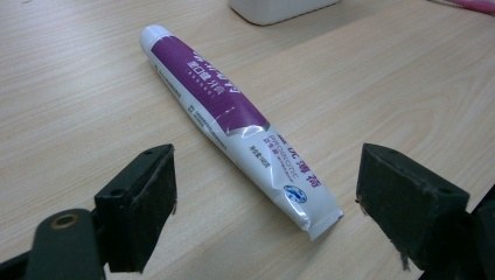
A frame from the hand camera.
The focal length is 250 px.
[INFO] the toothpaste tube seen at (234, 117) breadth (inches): 1.3
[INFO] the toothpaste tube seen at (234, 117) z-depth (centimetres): 15.6
